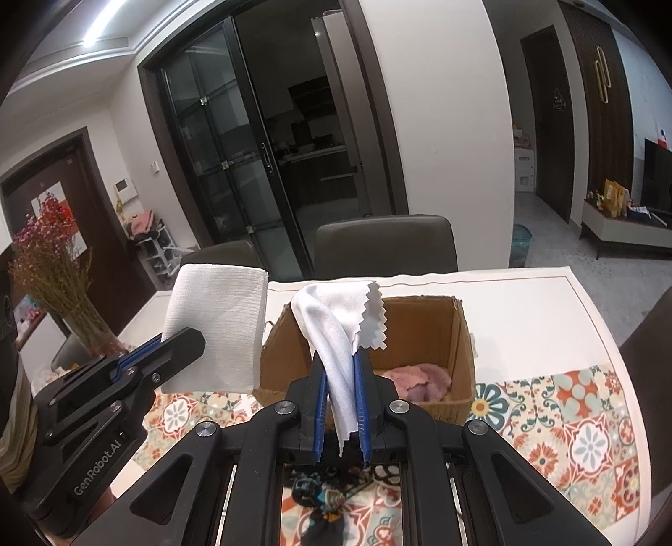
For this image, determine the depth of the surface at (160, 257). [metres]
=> 1.730m
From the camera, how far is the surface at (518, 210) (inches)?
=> 88.7in
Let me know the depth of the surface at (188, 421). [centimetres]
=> 39.5cm
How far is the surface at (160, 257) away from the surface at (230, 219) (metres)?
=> 0.704m
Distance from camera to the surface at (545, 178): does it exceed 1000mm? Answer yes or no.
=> yes
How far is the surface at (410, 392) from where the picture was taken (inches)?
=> 12.9in
